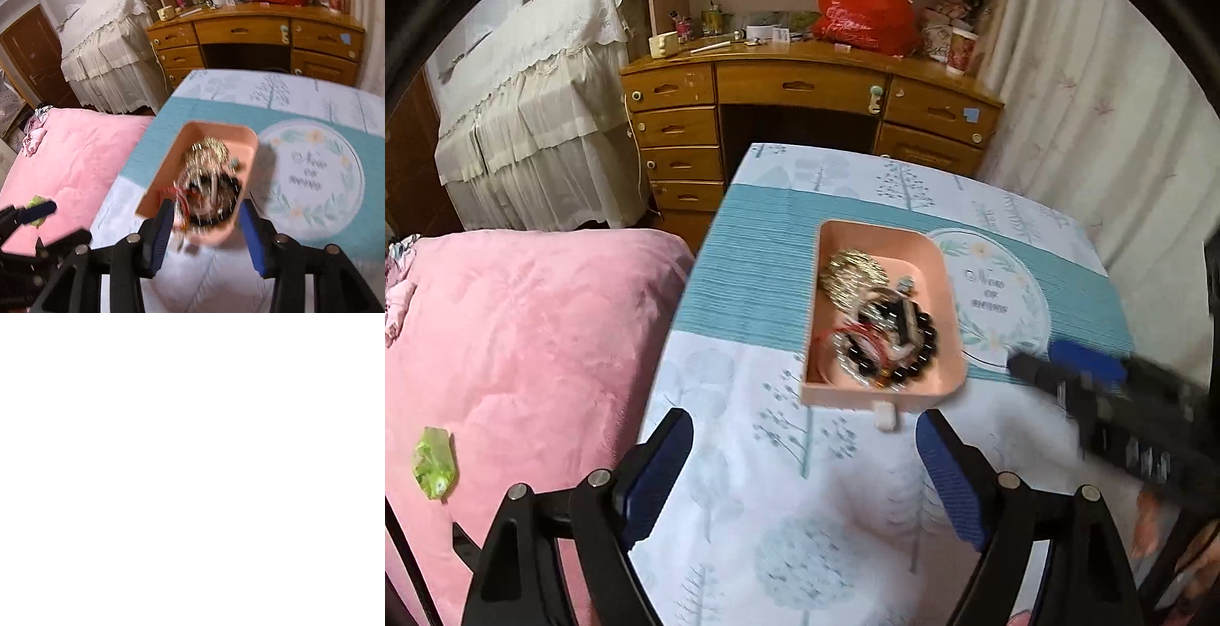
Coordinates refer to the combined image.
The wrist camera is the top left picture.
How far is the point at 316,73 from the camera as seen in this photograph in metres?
0.66

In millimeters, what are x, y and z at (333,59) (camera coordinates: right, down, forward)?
(624, -440, 543)

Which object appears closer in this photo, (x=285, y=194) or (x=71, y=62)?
(x=285, y=194)

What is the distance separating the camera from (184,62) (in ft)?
3.36

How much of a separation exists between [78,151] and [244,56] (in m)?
0.93

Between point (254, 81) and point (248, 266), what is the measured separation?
37.5 centimetres

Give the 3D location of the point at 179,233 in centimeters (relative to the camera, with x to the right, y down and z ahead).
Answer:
(-1.8, 9.3, 20.6)

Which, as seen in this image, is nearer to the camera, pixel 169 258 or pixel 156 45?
pixel 169 258

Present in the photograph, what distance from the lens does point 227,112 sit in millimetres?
352

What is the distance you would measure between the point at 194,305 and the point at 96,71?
5.545 feet

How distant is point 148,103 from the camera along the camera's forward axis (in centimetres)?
133.1

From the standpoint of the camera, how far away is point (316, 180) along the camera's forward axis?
0.22 meters

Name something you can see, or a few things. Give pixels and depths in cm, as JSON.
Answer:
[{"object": "pink tray", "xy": [247, 136], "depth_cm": 26.7}]

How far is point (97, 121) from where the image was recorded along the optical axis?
0.77m

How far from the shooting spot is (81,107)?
90.50 inches

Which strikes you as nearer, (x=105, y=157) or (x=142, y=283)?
(x=142, y=283)

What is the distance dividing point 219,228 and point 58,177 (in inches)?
30.81

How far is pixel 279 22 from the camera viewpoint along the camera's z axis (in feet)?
1.82
